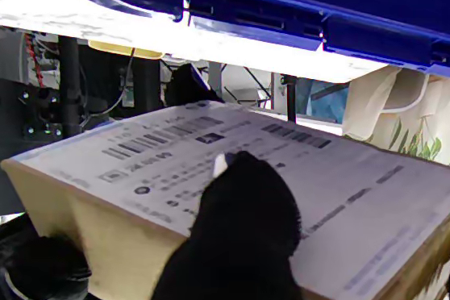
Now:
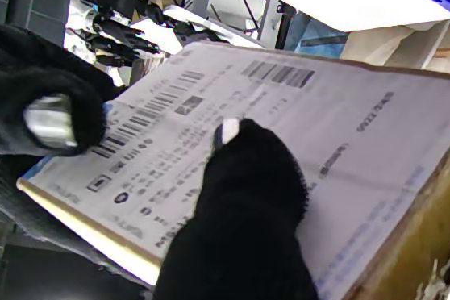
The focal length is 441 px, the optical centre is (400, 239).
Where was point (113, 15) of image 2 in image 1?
hidden
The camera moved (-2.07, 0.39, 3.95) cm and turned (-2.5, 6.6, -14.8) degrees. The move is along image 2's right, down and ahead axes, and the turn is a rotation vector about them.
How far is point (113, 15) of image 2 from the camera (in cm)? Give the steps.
Same point in image 1: hidden, so can't triangulate
Estimated depth ≈ 177.1 cm
